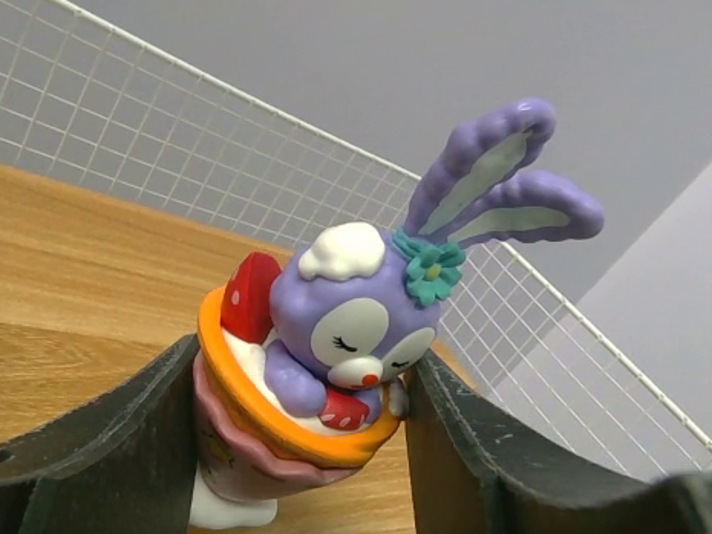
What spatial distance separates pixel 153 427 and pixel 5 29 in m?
0.363

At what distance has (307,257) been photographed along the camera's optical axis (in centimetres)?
11.4

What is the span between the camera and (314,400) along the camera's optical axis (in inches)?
4.49

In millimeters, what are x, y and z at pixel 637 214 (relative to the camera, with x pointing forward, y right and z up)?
(771, 356, 66)

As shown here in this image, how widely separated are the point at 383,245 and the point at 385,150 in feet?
1.463

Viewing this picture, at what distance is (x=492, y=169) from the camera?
0.106 metres

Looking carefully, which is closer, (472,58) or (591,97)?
(472,58)

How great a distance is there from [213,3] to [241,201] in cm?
14.8

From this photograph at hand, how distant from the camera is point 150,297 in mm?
219

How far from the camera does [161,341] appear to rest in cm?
20.2

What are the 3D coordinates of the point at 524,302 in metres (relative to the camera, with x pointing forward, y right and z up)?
(0.785, 0.218, -0.046)

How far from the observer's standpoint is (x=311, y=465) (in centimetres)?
11.4

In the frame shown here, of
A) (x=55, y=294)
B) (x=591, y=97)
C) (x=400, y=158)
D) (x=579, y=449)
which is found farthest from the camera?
(x=579, y=449)

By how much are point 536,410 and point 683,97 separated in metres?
0.432

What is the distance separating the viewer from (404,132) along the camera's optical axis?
0.544 metres

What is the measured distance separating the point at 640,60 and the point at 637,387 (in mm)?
391

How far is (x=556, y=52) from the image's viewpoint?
0.560 metres

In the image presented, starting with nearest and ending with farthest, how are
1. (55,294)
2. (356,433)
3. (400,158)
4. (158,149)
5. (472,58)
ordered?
1. (356,433)
2. (55,294)
3. (158,149)
4. (472,58)
5. (400,158)

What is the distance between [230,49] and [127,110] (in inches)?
3.40

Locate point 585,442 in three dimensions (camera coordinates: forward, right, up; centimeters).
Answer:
(78.2, 29.8, -22.9)

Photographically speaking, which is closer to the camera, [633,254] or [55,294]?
[55,294]

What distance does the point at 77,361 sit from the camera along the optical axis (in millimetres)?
172

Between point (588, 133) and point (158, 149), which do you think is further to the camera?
point (588, 133)
